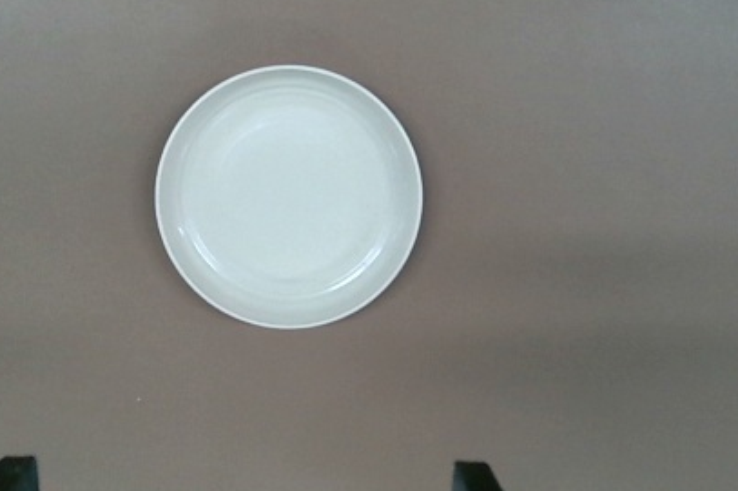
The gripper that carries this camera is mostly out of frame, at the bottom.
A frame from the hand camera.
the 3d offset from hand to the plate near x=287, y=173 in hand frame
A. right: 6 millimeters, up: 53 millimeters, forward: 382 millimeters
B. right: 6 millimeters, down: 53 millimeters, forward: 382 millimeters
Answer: A
